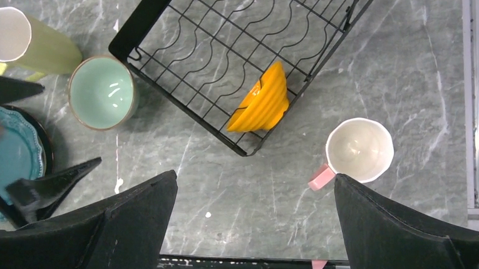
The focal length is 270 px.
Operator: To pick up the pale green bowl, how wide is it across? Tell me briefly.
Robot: I'd say 0.107 m.
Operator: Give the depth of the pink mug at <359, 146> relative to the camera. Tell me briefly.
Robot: Somewhere near 0.407 m.
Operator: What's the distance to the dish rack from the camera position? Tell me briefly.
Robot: Somewhere near 0.483 m.
